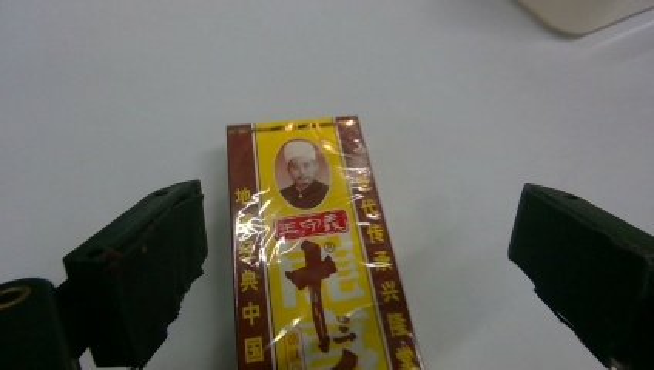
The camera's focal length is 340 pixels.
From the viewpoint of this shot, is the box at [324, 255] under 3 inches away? No
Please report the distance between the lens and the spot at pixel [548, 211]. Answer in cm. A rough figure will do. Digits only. 8
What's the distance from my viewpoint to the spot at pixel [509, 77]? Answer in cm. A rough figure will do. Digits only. 21
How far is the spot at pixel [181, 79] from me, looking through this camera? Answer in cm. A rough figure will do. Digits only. 18
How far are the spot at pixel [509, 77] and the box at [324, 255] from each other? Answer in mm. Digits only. 171
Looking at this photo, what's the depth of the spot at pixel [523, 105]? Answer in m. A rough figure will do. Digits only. 0.20
